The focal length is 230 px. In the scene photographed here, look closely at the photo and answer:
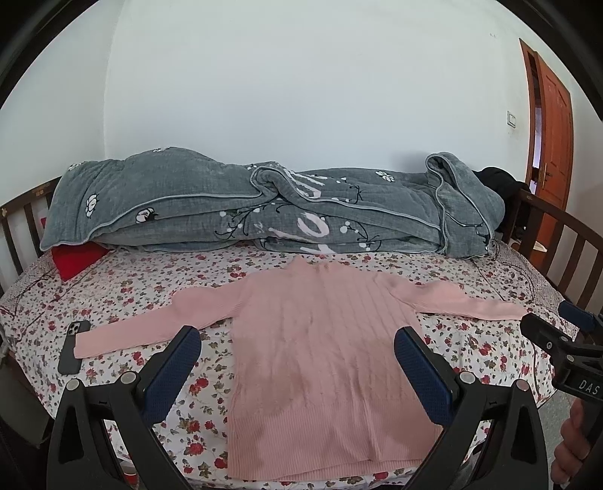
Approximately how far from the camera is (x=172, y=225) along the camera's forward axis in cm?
60.7

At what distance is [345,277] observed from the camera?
0.572 m

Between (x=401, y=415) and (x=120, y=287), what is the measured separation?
2.280ft

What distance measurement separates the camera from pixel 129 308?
42.8 cm

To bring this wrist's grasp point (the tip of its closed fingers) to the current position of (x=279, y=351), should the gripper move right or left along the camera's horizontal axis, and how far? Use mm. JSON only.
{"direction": "left", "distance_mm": 30}

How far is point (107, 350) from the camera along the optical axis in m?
0.310

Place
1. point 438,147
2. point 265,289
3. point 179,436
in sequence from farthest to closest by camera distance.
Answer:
point 438,147 → point 265,289 → point 179,436

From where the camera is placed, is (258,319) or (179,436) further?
(258,319)

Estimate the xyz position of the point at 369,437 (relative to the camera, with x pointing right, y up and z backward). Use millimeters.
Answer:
(95, -232, -232)

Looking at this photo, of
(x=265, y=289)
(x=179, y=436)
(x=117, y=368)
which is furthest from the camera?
(x=265, y=289)

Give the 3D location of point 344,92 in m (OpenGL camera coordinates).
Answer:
(0.191, 0.697, -0.756)

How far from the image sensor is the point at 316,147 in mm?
871

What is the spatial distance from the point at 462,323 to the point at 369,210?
0.418m

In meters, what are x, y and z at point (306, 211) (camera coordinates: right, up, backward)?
(0.025, 0.148, -0.670)

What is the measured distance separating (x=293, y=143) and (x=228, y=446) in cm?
96.6

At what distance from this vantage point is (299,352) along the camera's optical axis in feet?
1.191

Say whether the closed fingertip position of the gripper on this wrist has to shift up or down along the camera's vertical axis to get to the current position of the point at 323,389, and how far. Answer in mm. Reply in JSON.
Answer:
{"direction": "down", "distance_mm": 153}

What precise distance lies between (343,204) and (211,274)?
0.430 meters

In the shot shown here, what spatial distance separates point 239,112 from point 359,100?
0.496m

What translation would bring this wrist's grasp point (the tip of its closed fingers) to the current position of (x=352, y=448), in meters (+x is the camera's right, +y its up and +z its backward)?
(0.069, -0.203, -0.088)

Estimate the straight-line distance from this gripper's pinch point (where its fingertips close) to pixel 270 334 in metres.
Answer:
0.287

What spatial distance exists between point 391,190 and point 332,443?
0.758m

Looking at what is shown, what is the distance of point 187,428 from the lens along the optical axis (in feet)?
0.790

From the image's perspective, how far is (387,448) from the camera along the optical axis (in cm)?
21.3

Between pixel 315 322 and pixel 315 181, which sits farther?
pixel 315 181

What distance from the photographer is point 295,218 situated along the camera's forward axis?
2.142ft

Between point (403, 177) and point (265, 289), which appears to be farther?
point (403, 177)
